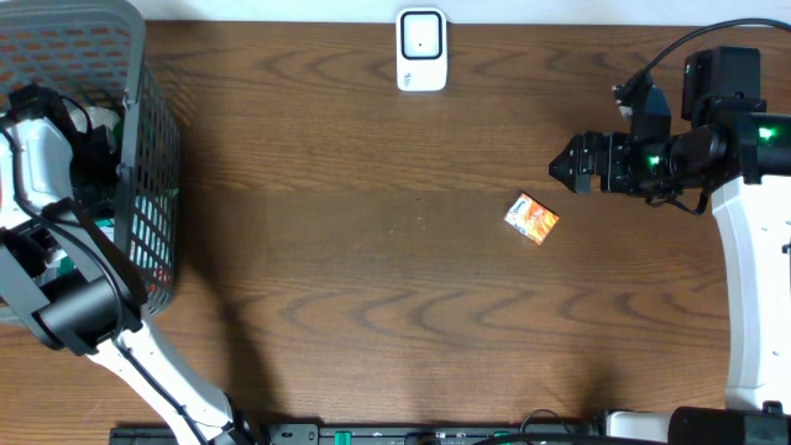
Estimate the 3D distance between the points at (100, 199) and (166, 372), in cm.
33.3
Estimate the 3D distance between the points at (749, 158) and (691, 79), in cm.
13.3
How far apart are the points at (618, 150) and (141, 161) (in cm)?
66.5
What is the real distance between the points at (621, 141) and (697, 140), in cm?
12.9
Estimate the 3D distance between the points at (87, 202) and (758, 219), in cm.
81.2
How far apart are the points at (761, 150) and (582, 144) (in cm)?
19.3
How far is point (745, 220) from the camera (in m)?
0.439
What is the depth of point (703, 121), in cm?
54.3
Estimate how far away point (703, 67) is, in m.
0.531
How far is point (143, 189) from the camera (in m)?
0.825
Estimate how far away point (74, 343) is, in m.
0.533
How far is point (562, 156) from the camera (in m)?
0.669
